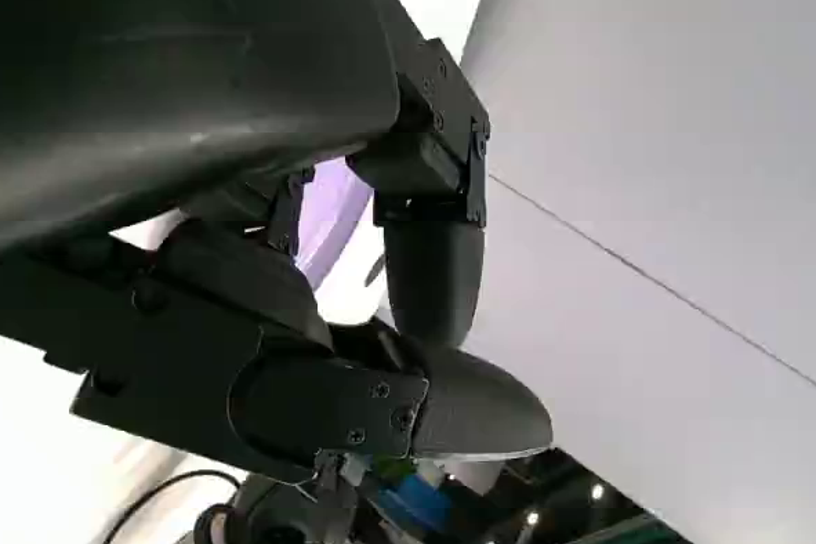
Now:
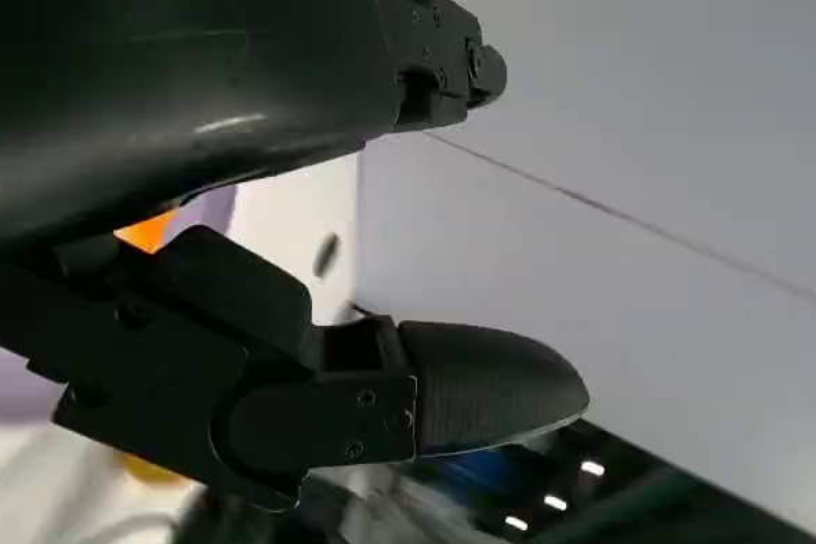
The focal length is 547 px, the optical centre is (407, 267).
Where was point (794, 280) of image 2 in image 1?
[771, 347]
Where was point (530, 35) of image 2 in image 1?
[611, 100]
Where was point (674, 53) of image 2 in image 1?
[726, 145]
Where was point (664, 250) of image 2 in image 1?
[671, 300]
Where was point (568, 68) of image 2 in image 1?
[634, 134]
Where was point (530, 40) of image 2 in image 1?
[609, 104]
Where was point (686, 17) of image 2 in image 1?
[744, 120]
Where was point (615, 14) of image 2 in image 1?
[687, 102]
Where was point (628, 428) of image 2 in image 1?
[593, 448]
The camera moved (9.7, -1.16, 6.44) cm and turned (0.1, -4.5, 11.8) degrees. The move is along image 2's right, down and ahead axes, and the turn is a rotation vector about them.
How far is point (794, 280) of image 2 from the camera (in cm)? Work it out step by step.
Same point in image 1: (771, 347)
Lens distortion: small
With the camera's turn undone = (771, 347) rotated by (-0.1, 4.5, -11.8) degrees = (846, 267)
Shift in x = 846 - 794 = 52 px
Pixels from centre = 846 - 407 = 439 px
Depth = (focal length * move right - pixels from centre * move ahead) / shift = (547 * 9.7 - 439 * 6.44) / 52 = (5305.9 - 2827.16) / 52 = 2478.74 / 52 = 47.7 cm
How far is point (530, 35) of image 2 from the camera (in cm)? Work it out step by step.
Same point in image 1: (611, 100)
Lens distortion: small
With the camera's turn undone = (611, 100) rotated by (-0.1, 4.5, -11.8) degrees = (621, 52)
Shift in x = 621 - 530 = 91 px
Pixels from centre = 621 - 407 = 214 px
Depth = (focal length * move right - pixels from centre * move ahead) / shift = (547 * 9.7 - 214 * 6.44) / 91 = (5305.9 - 1378.16) / 91 = 3927.74 / 91 = 43.2 cm
